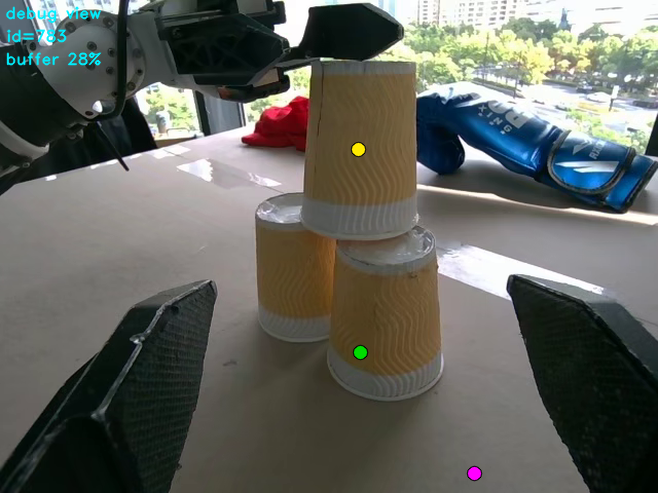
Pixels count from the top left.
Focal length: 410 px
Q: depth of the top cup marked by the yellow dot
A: I'd say 19.6 cm.
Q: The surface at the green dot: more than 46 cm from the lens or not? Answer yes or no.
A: No
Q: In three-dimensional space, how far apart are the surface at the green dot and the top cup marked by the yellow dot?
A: About 10.9 cm apart.
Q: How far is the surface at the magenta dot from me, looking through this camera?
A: It's about 18.7 cm away.
